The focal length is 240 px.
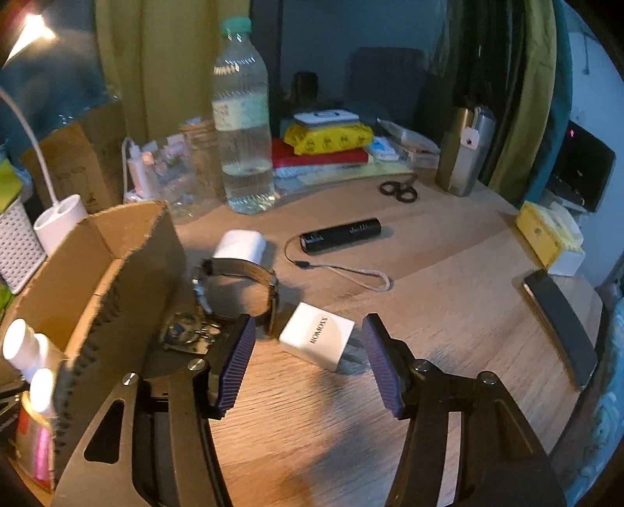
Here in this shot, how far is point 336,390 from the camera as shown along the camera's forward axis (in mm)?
140

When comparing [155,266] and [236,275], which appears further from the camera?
[236,275]

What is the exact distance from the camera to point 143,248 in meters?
0.140

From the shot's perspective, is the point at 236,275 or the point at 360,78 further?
the point at 360,78

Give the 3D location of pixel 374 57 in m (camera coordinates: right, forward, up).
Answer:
(0.172, 0.450, 0.515)

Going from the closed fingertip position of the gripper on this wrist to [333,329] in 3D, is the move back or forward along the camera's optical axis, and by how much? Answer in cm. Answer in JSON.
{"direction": "forward", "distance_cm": 2.3}

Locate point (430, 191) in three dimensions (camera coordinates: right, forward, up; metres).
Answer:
(0.199, 0.347, 0.103)

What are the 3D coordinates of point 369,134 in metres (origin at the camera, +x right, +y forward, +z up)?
(0.099, 0.352, 0.198)

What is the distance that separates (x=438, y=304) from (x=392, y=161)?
0.990ft

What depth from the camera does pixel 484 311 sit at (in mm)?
181

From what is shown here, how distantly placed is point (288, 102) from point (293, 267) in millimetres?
417

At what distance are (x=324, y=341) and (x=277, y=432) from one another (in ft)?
0.225

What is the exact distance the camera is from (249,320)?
0.105 m

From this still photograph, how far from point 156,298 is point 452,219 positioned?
0.357 meters

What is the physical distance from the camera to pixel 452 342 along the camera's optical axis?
0.162 metres

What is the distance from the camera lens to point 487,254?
0.239 meters

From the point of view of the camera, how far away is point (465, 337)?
0.163 m

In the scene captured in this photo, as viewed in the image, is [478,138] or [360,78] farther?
[360,78]

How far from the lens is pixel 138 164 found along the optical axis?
0.236 meters

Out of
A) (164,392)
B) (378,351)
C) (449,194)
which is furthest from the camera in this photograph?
(449,194)

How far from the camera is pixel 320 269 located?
0.222 m

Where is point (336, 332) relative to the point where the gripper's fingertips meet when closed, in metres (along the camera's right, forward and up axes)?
(0.017, 0.022, -0.014)

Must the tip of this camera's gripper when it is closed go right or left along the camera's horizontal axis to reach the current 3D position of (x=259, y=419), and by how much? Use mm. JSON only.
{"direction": "left", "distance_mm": 32}

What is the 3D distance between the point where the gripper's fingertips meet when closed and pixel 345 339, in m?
0.034

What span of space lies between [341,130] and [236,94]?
192mm

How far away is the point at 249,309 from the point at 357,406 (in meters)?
0.111

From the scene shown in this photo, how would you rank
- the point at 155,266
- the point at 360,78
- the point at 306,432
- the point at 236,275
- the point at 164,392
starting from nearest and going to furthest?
the point at 164,392 → the point at 306,432 → the point at 155,266 → the point at 236,275 → the point at 360,78
